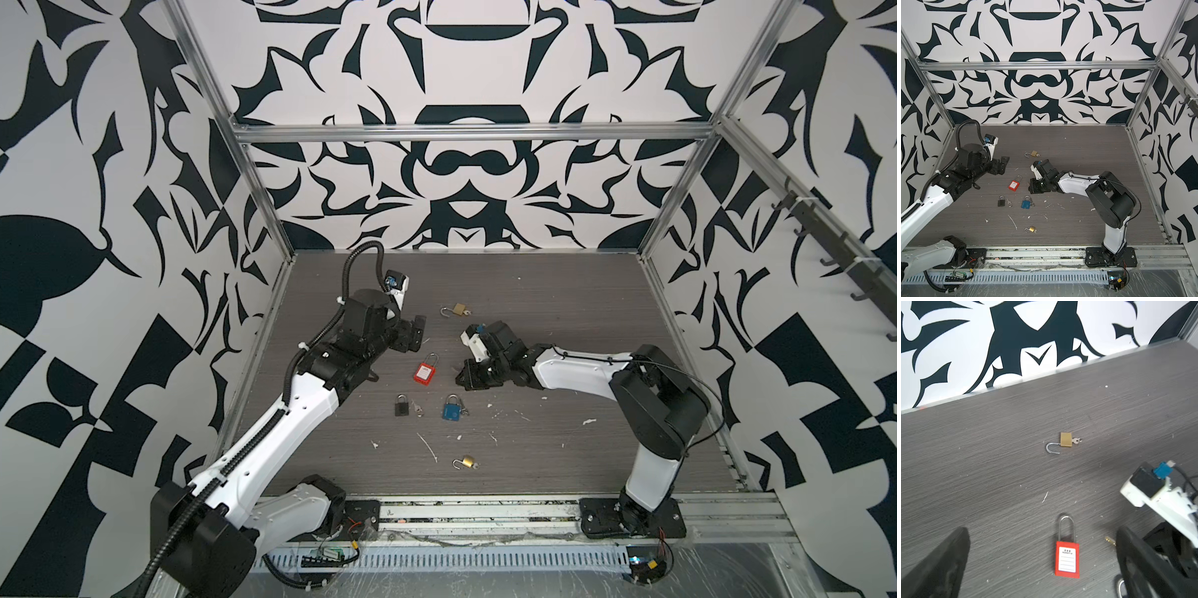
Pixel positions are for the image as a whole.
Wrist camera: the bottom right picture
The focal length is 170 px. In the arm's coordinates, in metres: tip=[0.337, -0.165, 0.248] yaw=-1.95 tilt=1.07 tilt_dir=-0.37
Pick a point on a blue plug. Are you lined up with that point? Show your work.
Blue plug: at (1162, 471)
Where the gripper would land if lowered vertically: (1042, 556)
Offset right in the image ≈ 0.148 m
Offset up in the image ≈ 0.074 m
Image right, in the arm's axes = (cos(yaw), sin(yaw)) = (cos(-1.95), sin(-1.95)) = (-0.370, -0.929)
Image up, in the arm's axes = (-sin(yaw), cos(yaw)) = (0.929, -0.370)
Move = offset right × image right + offset up × image up = 0.148 × (-0.370, -0.929) + 0.074 × (0.929, -0.370) = (0.014, -0.165) m
New position = tip + move = (0.337, -0.165) + (0.014, -0.165) = (0.351, -0.330) m
Distance to move = √(0.014² + (-0.165)²) = 0.166 m
Lined up (within 0.02 m)? 0.166 ≥ 0.02, so no
